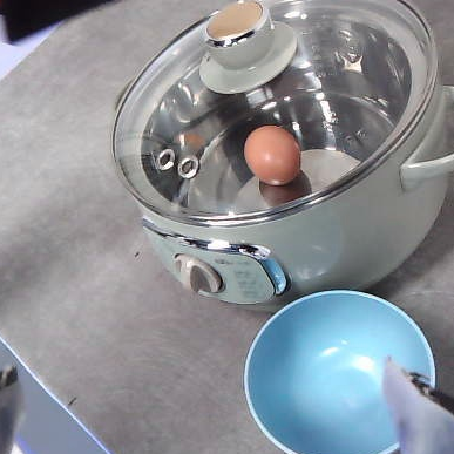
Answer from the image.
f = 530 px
<question>How far is the steamer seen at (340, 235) from the end effector fingertips (inches)?</question>
<answer>Around 9.1 inches</answer>
<question>Needed: the hand-frame displacement taking the fingertips to the brown egg. (in inches)</question>
<answer>Right 2.0 inches / up 0.5 inches / forward 12.4 inches</answer>
<question>gripper to the lid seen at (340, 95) move?? left right up down fwd back
(in inches)</question>
<answer>Right 4.4 inches / up 2.2 inches / forward 14.1 inches</answer>
<question>The bowl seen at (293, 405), left of the hand or right of it?</question>
<answer>Right</answer>
